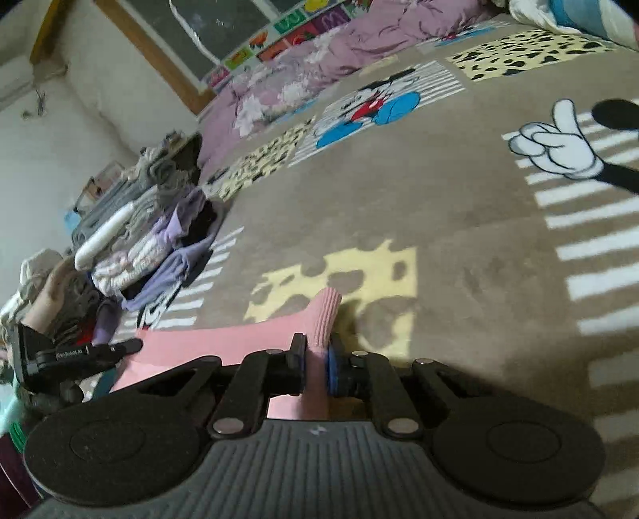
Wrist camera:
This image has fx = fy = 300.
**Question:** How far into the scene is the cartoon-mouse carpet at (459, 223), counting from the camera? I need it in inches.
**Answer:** about 6.5 in

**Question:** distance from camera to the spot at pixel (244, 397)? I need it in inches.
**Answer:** about 2.7 in

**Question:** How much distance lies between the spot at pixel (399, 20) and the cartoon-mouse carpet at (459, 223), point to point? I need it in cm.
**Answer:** about 108.9 cm

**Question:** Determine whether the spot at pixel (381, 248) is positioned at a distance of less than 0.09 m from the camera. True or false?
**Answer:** false

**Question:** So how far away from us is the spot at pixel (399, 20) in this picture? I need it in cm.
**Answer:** about 77.1 cm

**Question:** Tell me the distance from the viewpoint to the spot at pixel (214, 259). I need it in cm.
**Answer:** about 35.7 cm

